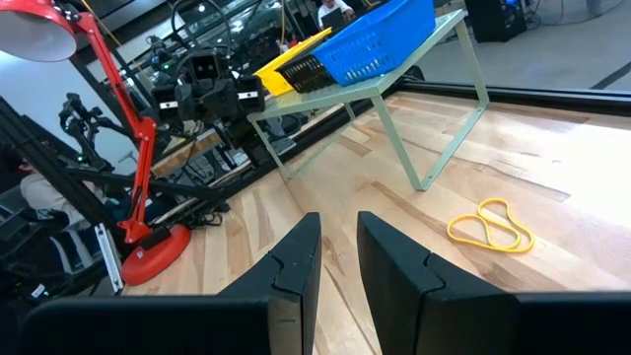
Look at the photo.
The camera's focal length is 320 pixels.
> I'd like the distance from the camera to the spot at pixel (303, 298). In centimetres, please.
6.0 cm
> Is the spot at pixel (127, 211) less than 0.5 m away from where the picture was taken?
no
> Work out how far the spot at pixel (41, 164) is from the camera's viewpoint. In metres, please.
0.619 m
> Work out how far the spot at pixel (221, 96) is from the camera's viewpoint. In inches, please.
24.4 in
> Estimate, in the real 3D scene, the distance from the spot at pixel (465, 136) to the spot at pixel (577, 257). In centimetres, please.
32.2 cm
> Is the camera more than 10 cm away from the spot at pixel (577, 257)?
yes
